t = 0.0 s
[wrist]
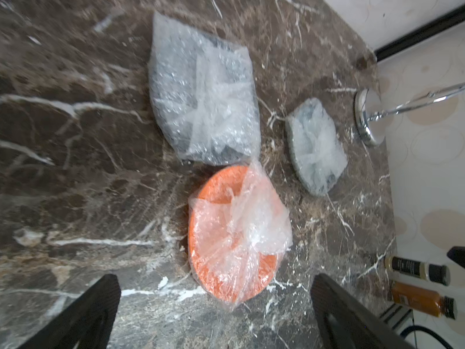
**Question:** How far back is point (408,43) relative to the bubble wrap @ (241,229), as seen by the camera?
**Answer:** 45.5 cm.

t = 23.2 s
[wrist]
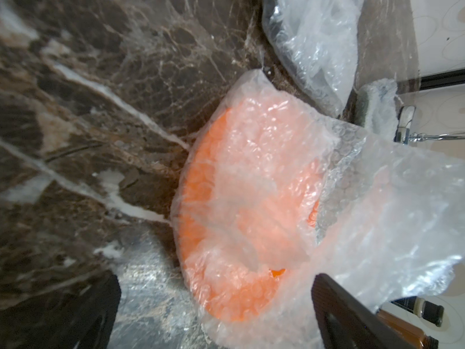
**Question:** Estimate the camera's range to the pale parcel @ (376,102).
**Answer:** 28.2 cm.

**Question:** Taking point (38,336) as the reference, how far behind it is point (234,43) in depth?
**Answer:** 7.8 cm.

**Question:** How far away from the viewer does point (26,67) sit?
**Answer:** 6.5 cm.

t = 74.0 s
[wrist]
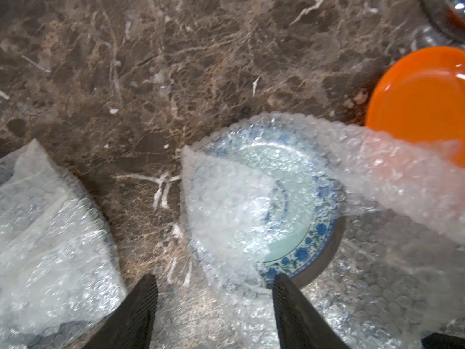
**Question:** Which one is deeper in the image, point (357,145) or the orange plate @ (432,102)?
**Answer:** The orange plate @ (432,102).

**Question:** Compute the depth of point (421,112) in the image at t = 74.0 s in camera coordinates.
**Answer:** 22.0 cm.

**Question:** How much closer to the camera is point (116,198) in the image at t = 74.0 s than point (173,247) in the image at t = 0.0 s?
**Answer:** 3.2 cm.

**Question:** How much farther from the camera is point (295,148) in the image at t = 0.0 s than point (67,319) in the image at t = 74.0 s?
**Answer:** 18.0 cm.

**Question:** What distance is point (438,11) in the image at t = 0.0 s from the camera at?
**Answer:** 60.8 cm.

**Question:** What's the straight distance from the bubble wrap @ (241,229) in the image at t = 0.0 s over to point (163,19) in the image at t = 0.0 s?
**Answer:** 22.2 cm.

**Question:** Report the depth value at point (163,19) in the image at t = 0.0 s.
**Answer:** 19.4 cm.

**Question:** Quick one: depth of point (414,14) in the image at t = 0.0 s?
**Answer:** 60.8 cm.

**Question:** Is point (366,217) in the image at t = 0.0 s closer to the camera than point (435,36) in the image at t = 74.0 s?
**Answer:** No.

